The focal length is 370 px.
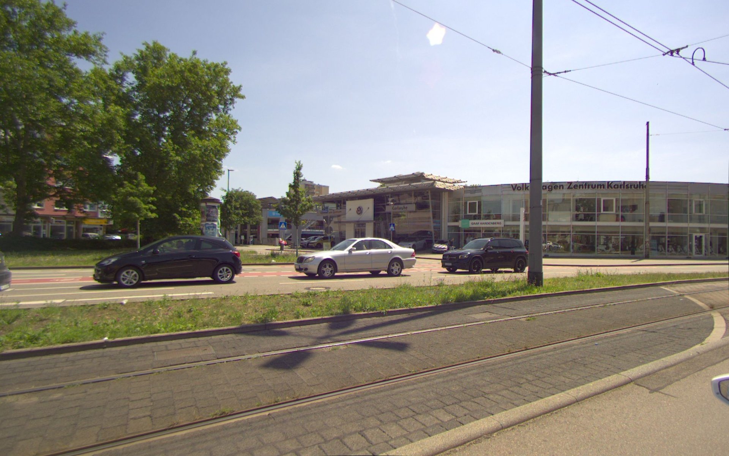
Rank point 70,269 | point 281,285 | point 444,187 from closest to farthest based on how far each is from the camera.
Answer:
point 281,285
point 70,269
point 444,187

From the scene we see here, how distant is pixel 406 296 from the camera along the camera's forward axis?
7.64 metres

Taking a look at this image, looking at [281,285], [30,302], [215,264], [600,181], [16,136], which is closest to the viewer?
[30,302]

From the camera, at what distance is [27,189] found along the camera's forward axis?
3380 cm

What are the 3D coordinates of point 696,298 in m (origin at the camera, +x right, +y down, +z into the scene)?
(8.35, 1.64, 9.48)

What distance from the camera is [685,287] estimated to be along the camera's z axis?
457 inches

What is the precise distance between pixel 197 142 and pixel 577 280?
30.5 metres

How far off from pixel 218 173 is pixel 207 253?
98.0 ft

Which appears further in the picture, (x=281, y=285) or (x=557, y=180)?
(x=557, y=180)

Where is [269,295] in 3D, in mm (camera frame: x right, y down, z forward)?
(-2165, 1367, 8300)

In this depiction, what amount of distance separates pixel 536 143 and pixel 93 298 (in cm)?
1174

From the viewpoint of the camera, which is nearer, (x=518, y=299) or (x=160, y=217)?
(x=518, y=299)

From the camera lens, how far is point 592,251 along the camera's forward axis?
121ft

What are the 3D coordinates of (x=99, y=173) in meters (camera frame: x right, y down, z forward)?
(-20.07, -4.15, 28.01)

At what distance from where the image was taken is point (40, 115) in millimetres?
27809

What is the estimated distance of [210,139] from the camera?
32133mm

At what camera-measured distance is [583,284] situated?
1082cm

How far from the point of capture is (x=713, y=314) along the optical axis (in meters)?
7.40

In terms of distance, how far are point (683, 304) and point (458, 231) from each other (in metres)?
36.0

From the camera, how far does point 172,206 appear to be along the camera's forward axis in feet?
120

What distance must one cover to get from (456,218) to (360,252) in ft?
109

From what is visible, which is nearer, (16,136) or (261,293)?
(261,293)

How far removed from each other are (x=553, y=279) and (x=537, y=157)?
396 centimetres
